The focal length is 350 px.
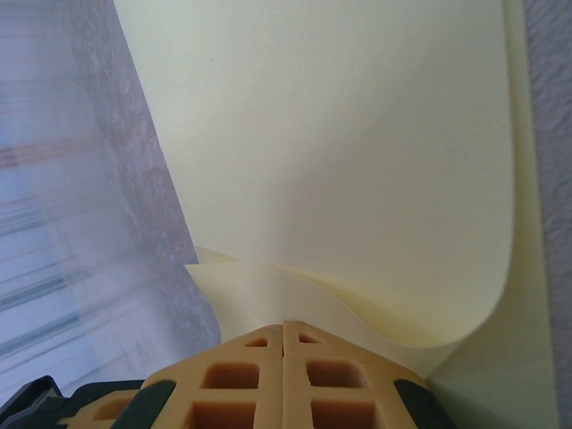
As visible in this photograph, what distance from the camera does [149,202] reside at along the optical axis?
14.3 cm

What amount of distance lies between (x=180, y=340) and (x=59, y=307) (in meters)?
0.542

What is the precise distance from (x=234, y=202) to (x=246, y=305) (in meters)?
0.033

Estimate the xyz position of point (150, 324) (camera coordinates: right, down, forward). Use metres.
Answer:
(-0.080, 0.068, 0.211)

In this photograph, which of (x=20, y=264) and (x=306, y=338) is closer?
(x=306, y=338)

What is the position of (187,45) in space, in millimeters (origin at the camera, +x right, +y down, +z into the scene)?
(-23, -40, 84)

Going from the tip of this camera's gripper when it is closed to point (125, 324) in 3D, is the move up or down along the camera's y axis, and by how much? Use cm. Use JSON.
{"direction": "down", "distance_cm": 5.4}

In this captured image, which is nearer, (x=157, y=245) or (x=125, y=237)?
(x=157, y=245)

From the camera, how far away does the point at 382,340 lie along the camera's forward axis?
68 mm

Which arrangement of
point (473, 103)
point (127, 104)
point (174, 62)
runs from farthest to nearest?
1. point (127, 104)
2. point (174, 62)
3. point (473, 103)

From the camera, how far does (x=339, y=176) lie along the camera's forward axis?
0.206 ft

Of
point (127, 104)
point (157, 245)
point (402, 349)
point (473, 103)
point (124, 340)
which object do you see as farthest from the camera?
point (124, 340)

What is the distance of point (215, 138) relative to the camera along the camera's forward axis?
0.089 m

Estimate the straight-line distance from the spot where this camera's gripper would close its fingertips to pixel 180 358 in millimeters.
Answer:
113

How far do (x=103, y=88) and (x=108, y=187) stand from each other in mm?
58

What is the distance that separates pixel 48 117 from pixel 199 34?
8.74 inches

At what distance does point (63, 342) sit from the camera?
1.946 feet

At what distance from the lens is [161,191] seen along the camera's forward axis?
130 millimetres

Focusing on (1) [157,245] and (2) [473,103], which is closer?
(2) [473,103]

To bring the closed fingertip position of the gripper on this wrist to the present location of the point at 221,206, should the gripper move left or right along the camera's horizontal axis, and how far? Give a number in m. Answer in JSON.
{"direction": "left", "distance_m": 0.018}

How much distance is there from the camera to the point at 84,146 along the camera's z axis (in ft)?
0.634

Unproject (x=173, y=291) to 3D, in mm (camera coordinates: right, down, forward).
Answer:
(-49, 35, 157)

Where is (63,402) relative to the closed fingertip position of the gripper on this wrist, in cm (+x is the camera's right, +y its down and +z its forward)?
(-7.7, 3.1, 2.6)

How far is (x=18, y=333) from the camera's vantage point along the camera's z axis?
1.847ft

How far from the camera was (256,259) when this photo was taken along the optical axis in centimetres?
9.3

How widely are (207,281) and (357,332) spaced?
0.064m

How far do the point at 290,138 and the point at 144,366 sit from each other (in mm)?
268
